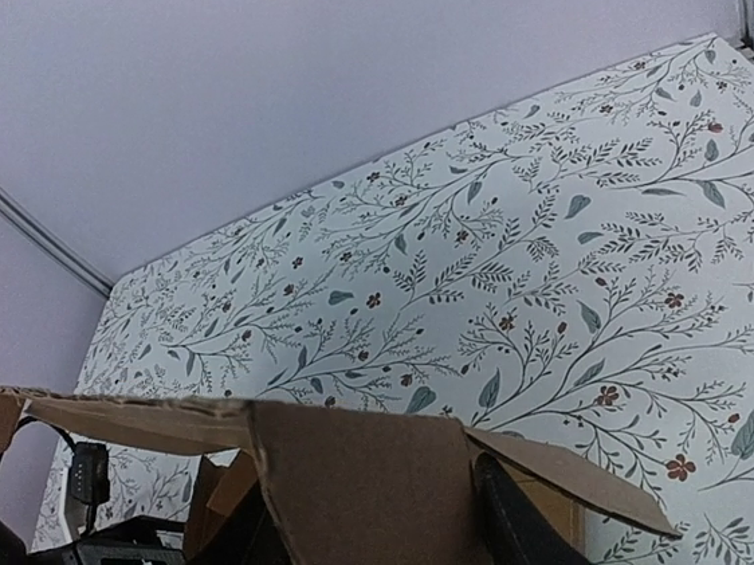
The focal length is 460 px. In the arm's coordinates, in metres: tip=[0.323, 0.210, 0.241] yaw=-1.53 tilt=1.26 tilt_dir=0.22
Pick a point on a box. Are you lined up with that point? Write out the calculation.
Box: pixel (362, 487)
Going straight down, the gripper lands at: (557, 538)
Error right in the picture ≈ 0.016 m (measured in the arm's xy plane; from this camera angle, the point appears left of the landing spot)
Error up in the picture ≈ -0.012 m (measured in the arm's xy plane; from this camera angle, the point appears above the landing spot)
Picture right, in the arm's axes = (cos(yaw), sin(yaw)) = (cos(-1.53), sin(-1.53)) = (0.041, -0.999)
Picture up, in the arm's axes = (-sin(yaw), cos(yaw)) = (0.999, 0.041)
Move = error right * picture right + error up * picture up = 0.016 * (0.041, -0.999) + (-0.012) * (0.999, 0.041) = (-0.011, -0.016) m
New position = tip + move = (0.323, 0.210) + (-0.011, -0.016) = (0.312, 0.194) m
Distance to move = sqrt((-0.011)^2 + (-0.016)^2) = 0.019 m
Lined up (within 0.02 m)? 0.019 < 0.02, so yes
